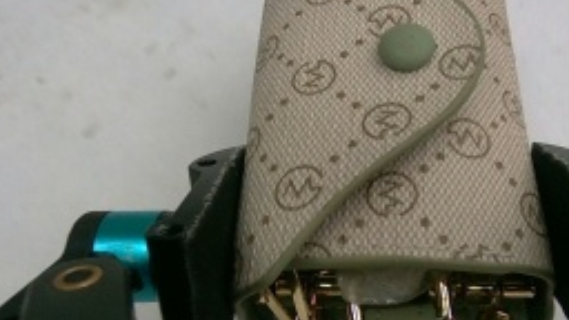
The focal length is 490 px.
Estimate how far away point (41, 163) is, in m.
0.15
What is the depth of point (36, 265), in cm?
13.0
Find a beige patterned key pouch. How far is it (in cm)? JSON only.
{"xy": [387, 203], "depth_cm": 8.8}
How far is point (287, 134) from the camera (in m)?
0.10
